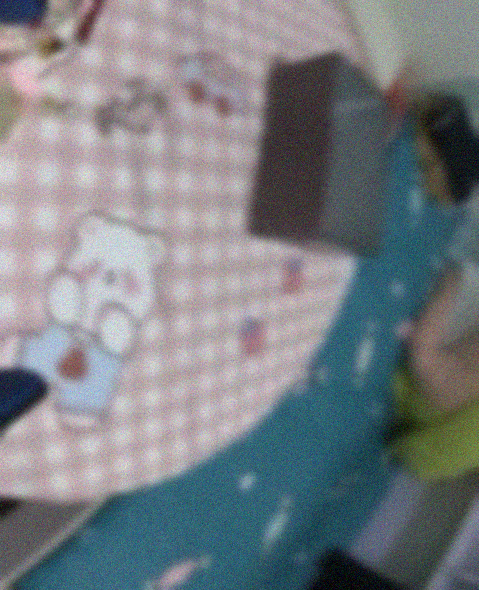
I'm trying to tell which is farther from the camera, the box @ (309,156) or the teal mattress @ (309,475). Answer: the teal mattress
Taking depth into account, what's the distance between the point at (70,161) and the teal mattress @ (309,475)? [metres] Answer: 1.020 meters
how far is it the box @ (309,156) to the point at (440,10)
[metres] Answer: 1.264 meters
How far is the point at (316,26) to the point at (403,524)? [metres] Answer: 1.687 meters
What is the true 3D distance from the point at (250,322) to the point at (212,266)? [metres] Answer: 0.064 meters
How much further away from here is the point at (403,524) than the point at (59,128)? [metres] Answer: 1.212 meters
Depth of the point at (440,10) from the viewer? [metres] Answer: 1.057 meters
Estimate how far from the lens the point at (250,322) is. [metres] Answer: 0.342 meters
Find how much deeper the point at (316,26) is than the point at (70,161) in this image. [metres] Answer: 0.146 meters
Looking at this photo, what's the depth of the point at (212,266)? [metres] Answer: 0.303 meters
